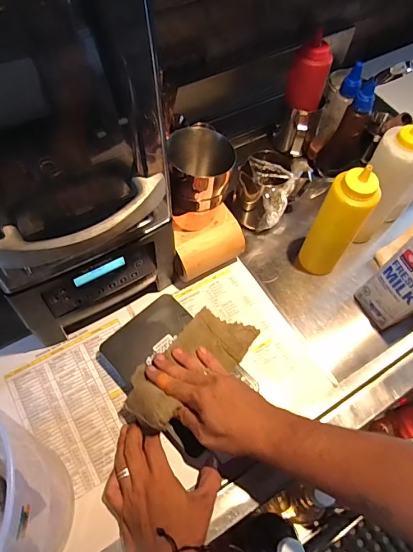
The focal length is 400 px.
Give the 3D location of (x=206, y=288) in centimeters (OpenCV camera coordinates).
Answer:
(-0.1, 1.9, 62.0)

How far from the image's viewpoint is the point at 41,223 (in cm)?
56.5

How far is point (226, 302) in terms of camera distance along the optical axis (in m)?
0.612

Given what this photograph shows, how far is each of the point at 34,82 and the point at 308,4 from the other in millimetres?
562

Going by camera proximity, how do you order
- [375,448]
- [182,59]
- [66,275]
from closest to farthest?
1. [375,448]
2. [66,275]
3. [182,59]

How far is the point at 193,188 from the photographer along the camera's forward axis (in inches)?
20.67

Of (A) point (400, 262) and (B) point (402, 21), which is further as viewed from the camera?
(B) point (402, 21)

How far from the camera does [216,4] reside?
2.150 feet

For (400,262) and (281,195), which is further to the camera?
(281,195)

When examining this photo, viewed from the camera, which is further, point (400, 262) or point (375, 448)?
point (400, 262)

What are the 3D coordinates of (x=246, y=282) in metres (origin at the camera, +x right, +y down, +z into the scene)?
(0.063, 0.010, 0.627)

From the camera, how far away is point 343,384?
1.837ft

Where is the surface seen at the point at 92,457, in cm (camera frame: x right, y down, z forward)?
(-14.2, 22.4, 49.9)

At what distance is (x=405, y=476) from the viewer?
343mm

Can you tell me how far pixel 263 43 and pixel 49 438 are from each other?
2.504ft

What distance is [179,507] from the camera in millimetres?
428

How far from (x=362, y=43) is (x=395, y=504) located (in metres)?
0.973

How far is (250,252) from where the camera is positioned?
0.714 m

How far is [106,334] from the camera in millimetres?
574

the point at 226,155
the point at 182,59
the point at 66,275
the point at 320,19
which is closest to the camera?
the point at 66,275

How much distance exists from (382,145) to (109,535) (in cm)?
60.5

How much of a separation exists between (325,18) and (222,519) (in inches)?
35.43

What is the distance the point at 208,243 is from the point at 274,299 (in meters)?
0.141
